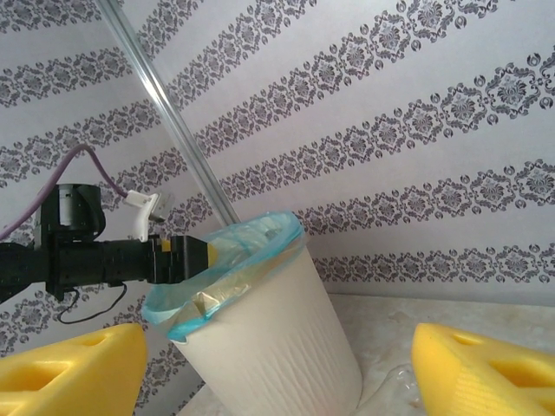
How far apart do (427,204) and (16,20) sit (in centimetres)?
88.2

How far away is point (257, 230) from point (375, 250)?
9.99 inches

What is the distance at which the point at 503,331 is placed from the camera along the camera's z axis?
524 millimetres

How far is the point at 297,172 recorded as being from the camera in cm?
73.3

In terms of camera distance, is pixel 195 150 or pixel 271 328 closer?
pixel 271 328

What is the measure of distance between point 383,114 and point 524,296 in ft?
1.245

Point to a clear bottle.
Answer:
[395, 386]

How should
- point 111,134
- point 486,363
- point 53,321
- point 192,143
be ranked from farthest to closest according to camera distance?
1. point 192,143
2. point 111,134
3. point 53,321
4. point 486,363

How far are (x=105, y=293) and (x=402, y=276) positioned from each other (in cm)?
63.0

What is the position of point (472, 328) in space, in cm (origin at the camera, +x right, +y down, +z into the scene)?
(32.1, 19.2, 55.8)

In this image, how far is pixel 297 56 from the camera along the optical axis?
59.7cm

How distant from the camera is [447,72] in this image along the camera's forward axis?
469 millimetres

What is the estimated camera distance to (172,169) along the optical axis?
0.873 meters

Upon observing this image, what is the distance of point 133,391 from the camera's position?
0.290ft

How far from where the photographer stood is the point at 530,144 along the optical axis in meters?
0.451

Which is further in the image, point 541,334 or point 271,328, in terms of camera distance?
point 541,334

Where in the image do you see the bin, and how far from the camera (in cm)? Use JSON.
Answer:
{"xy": [277, 338], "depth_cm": 44.3}

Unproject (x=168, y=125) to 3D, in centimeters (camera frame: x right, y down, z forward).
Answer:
(-28.0, -22.2, 87.5)

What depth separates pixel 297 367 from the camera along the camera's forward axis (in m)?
0.461
